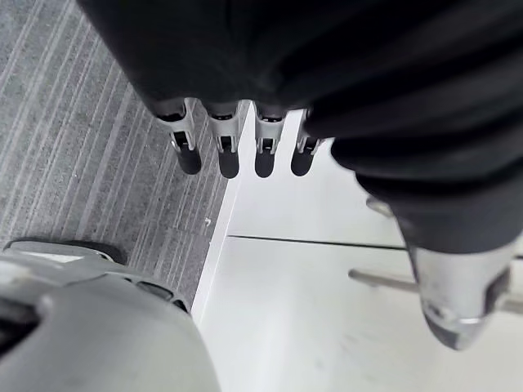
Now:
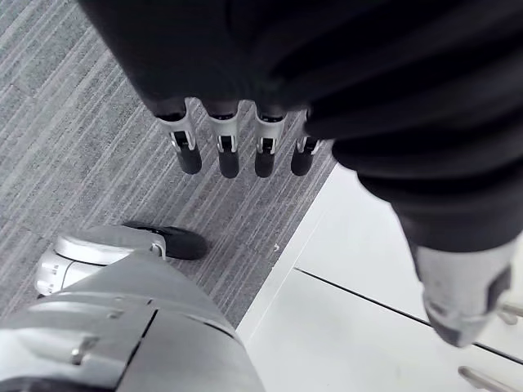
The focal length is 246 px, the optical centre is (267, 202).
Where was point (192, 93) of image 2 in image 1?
on the gripper
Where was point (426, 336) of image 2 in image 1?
[325, 253]
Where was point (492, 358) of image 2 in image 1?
[371, 252]
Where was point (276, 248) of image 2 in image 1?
[208, 222]
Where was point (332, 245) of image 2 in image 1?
[253, 201]
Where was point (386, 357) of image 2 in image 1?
[299, 286]
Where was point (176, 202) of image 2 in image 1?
[74, 202]
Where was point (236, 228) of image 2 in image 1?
[157, 213]
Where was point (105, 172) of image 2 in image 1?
out of view
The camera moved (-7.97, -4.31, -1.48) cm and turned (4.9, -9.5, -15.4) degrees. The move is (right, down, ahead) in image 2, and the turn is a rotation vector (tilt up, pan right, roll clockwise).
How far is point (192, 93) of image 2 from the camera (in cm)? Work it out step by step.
Match in image 1: it moves with the camera, so can't triangulate
Depth ≈ 8.6 cm
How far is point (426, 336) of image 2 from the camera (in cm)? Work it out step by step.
Match in image 1: (325, 253)
Lens distortion: small
Corrected for the turn = (325, 253) rotated by (-4.9, 9.5, 15.4) degrees = (352, 299)
Disparity in x = 352 - 426 = -74 px
Pixels from centre = 352 - 267 = 85 px
Depth = (focal length × move right - pixels from centre × move ahead) / disparity = (246 × (-7.97) - 85 × (-1.48)) / (-74) = (-1960.62 - (-125.8)) / (-74) = -1834.82 / (-74) = 24.8 cm
